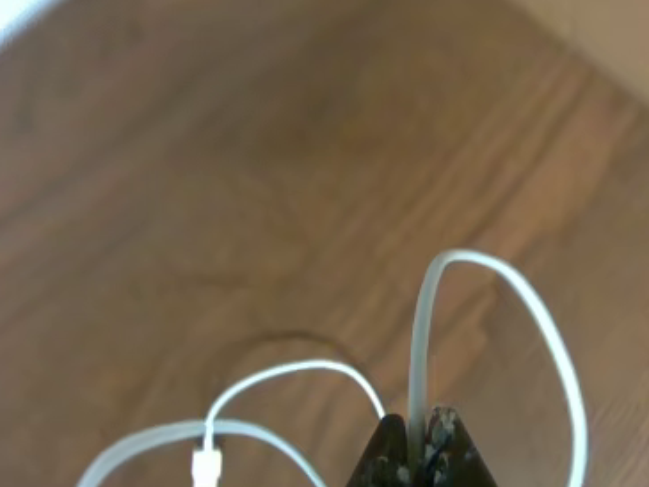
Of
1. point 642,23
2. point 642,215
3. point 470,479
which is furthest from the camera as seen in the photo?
point 642,215

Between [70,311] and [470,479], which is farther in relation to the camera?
[70,311]

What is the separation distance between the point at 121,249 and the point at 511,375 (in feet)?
0.782

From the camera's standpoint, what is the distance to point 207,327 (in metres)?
0.340

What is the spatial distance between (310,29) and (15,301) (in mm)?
244

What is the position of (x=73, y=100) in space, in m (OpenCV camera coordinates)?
(-0.156, -0.090, 0.392)

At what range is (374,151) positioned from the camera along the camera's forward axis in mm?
358

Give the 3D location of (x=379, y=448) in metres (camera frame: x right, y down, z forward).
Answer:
(0.008, 0.031, 0.085)

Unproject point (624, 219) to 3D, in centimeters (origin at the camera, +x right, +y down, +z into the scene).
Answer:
(18.1, -1.5, 32.7)

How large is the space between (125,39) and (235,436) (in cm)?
26.4

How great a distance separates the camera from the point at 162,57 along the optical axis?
15.50 inches

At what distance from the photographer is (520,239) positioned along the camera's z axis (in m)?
0.332

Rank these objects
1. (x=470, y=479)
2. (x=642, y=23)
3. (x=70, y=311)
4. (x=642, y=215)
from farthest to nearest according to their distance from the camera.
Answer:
(x=70, y=311), (x=642, y=215), (x=642, y=23), (x=470, y=479)

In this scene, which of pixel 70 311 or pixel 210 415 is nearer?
pixel 210 415

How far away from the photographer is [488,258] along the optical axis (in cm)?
33.1

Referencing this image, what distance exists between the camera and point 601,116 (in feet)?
1.139

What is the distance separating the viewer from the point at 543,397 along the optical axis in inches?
12.04

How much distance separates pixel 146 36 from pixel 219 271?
16.9 cm

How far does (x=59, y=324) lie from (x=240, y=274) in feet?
0.347

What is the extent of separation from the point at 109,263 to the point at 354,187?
0.495 ft

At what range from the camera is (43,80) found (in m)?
0.398

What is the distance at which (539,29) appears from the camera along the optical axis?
36.8cm

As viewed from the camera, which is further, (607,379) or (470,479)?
(607,379)
